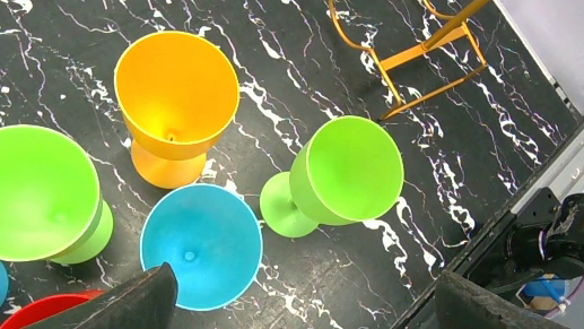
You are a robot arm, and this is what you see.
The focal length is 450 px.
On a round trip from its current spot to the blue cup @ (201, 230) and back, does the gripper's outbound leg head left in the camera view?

Yes

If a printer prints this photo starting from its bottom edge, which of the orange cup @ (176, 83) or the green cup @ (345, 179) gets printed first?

The green cup

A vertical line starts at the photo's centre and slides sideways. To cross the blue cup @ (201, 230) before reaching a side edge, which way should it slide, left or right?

Left

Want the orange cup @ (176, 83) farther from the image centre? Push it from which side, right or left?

Right

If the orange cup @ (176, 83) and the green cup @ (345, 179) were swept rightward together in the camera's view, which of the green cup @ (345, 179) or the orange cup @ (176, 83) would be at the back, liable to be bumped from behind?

The orange cup

